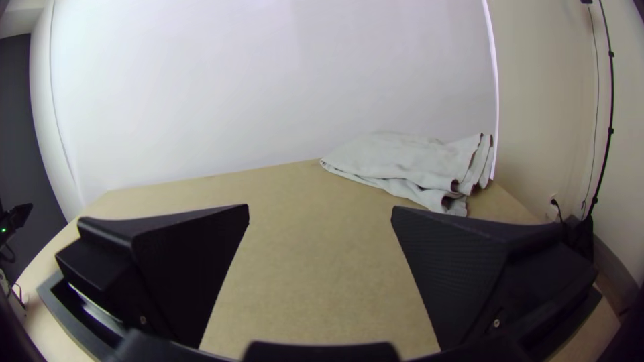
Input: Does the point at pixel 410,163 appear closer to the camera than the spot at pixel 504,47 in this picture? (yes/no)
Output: Yes.
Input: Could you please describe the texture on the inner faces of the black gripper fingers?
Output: Fine ridges
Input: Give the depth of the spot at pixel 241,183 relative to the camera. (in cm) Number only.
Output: 51.2
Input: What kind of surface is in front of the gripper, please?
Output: It is a plain, flat tan surface that looks like a tabletop.
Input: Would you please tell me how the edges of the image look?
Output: The view is curved by a wide-angle lens, with dark corners.
